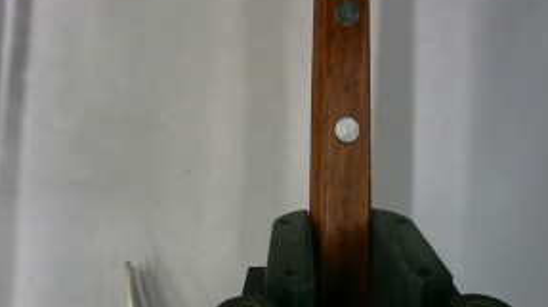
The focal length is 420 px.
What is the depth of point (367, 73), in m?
0.09
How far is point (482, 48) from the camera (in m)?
0.15
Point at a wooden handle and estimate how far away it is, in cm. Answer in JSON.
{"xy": [340, 77], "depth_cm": 8.5}
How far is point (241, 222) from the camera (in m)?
0.16
